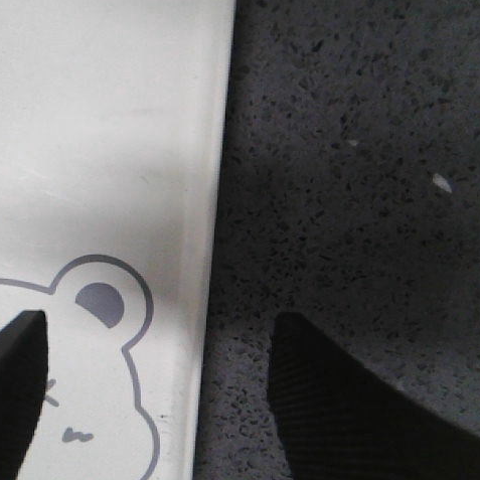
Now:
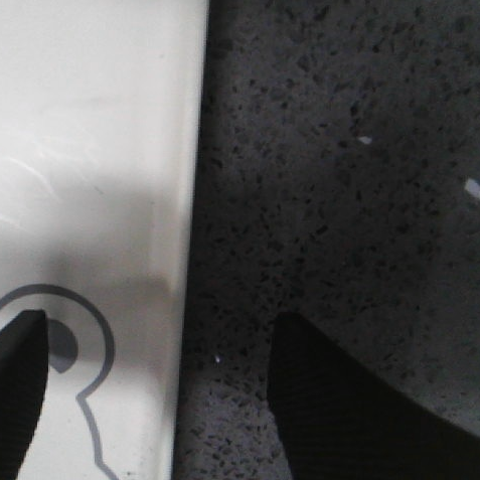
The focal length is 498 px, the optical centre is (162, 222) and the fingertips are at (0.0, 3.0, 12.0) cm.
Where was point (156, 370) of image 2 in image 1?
[186, 327]
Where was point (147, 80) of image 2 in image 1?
[184, 95]
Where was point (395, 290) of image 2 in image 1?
[380, 264]
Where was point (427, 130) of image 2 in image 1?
[400, 135]
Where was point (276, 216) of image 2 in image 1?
[283, 203]
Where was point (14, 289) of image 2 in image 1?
[76, 258]
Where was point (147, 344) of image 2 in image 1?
[180, 305]
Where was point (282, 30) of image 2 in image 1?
[287, 58]
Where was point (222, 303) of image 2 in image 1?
[240, 273]
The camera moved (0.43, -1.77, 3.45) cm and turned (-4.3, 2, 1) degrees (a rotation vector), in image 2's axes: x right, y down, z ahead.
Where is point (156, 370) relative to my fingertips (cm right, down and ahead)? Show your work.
Match in image 1: (186, 327)
Lens distortion: small
With the camera's turn undone = (186, 327) rotated by (4.3, -2, -1) degrees = (170, 288)
Parallax in y = 288 - 370 = -82 px
Pixels from centre = 288 - 222 = 66 px
Depth = (focal length * move down - pixels from centre * move ahead) / parallax = (498 * (-1.77) - 66 * 3.45) / (-82) = (-881.46 - 227.7) / (-82) = -1109.16 / (-82) = 13.5 cm
Right of the camera = (x - centre x) * depth / focal length = (156 - 162) * 13.5 / 498 = -0.2 cm
Down from the camera = (y - centre y) * depth / focal length = (370 - 222) * 13.5 / 498 = 4.0 cm
Offset = (right, down, depth) - fingertips = (-0.2, 4.0, 13.5) - (0.0, 3.0, 12.0) = (-0.2, 1.0, 1.5) cm
If I closed now, would that point be between the fingertips? maybe
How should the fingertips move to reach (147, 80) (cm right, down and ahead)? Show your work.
Match in image 1: (184, 95)
Lens distortion: small
With the camera's turn undone = (184, 95) rotated by (4.3, -2, -1) degrees = (164, 54)
Parallax in y = 54 - 80 = -26 px
Pixels from centre = 54 - 222 = -168 px
Depth = (focal length * move down - pixels from centre * move ahead) / parallax = (498 * (-1.77) - (-168) * 3.45) / (-26) = (-881.46 - (-579.6)) / (-26) = -301.86 / (-26) = 11.6 cm
Right of the camera = (x - centre x) * depth / focal length = (147 - 162) * 11.6 / 498 = -0.3 cm
Down from the camera = (y - centre y) * depth / focal length = (80 - 222) * 11.6 / 498 = -3.3 cm
Offset = (right, down, depth) - fingertips = (-0.3, -3.3, 11.6) - (0.0, 3.0, 12.0) = (-0.3, -6.3, -0.4) cm
If I closed now, would that point be between the fingertips? no
